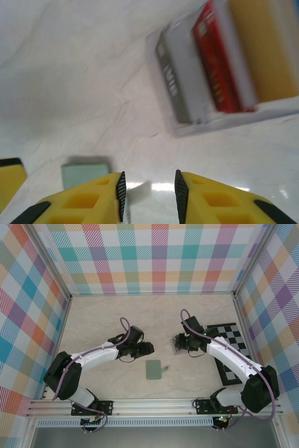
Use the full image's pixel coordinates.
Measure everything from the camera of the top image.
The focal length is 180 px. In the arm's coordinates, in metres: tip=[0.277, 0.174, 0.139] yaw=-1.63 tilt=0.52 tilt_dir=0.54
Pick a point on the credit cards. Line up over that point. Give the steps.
Credit cards: pixel (219, 65)
Spot straight below the gripper: (183, 138)
Error right in the image ≈ 0.037 m
Error up in the image ≈ 0.070 m
Image right, in the arm's axes = (cos(yaw), sin(yaw)) = (cos(-1.63), sin(-1.63)) = (-0.059, -0.998)
Image up, in the arm's axes = (-sin(yaw), cos(yaw)) = (0.998, -0.059)
Move = error right · image right + error up · image up = 0.037 · (-0.059, -0.998) + 0.070 · (0.998, -0.059) = (0.068, -0.041) m
Goal = tip + move = (0.277, 0.174) + (0.068, -0.041) = (0.345, 0.133) m
Distance to move = √(0.068² + (-0.041)²) = 0.079 m
Already lined up (within 0.02 m)? 0.079 ≥ 0.02, so no
